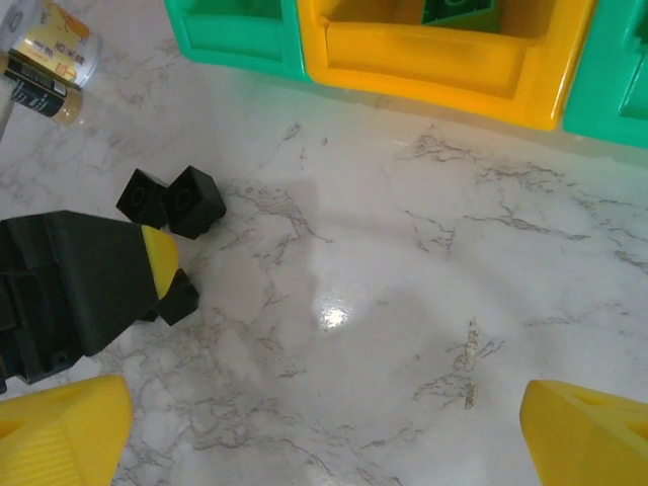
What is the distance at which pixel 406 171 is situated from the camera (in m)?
0.197

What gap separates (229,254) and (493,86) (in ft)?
0.552

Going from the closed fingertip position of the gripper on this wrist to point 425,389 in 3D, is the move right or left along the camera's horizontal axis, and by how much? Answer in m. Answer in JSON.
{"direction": "right", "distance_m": 0.042}

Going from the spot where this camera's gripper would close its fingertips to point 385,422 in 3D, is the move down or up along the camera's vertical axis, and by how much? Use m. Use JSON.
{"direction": "down", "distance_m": 0.041}

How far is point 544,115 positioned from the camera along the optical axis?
13.6 centimetres

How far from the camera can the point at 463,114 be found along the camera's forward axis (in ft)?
0.619

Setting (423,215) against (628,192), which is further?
(423,215)

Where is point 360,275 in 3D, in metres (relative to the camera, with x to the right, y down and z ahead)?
(0.018, 0.014, 0.196)

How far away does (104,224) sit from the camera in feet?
0.538

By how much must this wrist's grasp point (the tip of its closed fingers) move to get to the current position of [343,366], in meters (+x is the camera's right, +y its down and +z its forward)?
(0.009, 0.021, 0.095)

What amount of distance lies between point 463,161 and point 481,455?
0.404 feet

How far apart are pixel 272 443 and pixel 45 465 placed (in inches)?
5.71

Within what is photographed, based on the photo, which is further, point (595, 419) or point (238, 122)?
point (238, 122)

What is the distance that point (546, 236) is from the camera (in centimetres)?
15.8

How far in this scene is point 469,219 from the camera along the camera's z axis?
17.5cm

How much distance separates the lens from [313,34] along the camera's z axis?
183mm

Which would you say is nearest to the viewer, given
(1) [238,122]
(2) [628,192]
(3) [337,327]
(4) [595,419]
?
(4) [595,419]

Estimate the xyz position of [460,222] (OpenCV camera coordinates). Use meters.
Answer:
(0.061, -0.011, 0.177)

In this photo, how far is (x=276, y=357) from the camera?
0.684ft

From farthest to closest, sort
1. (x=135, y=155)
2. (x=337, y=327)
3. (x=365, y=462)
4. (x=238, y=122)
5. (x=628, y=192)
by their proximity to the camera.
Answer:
(x=135, y=155) > (x=238, y=122) > (x=337, y=327) > (x=365, y=462) > (x=628, y=192)

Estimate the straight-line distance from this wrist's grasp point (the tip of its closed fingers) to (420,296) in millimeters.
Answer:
96

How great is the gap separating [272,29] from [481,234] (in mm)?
146

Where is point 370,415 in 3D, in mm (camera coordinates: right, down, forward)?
(21, 75, 176)

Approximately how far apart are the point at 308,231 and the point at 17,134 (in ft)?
1.491

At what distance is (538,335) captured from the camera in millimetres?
151

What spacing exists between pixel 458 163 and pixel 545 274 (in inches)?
2.46
